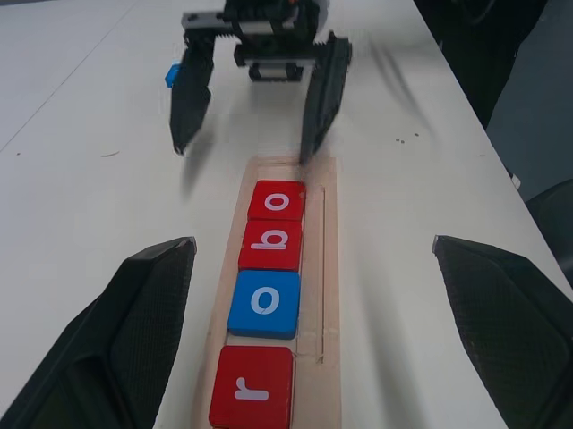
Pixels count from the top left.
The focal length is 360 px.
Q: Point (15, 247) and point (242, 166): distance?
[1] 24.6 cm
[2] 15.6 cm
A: 2
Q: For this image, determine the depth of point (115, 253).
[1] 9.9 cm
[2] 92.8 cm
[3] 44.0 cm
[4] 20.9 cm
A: 4
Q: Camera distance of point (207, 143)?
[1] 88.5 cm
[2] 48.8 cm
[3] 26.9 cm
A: 3
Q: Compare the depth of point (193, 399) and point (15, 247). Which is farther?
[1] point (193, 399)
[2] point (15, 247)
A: 2
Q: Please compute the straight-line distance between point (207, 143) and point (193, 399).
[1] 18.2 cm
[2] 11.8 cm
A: 1
